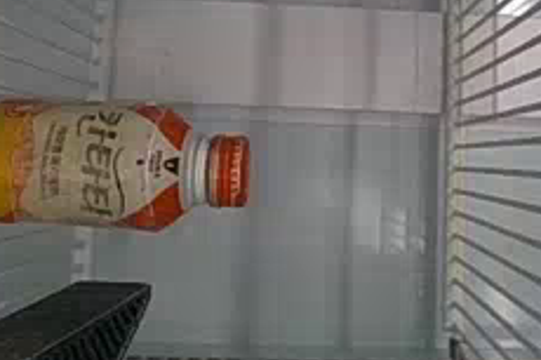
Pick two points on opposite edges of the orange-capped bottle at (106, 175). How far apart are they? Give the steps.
Actual size ≈ 5.9 cm
Edge pixels: (105, 225), (109, 103)
Size in the image = √((109 - 105)² + (225 - 103)²) = 122 px
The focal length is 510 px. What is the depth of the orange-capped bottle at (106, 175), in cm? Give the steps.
Depth = focal length · actual size / size in the image = 510 · 5.9 / 122 = 24.7 cm
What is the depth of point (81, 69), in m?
0.377
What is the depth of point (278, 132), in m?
0.417
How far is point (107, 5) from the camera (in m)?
0.393
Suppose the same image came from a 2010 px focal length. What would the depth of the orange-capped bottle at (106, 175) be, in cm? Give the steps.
Depth = focal length · actual size / size in the image = 2010 · 5.9 / 122 = 97.2 cm
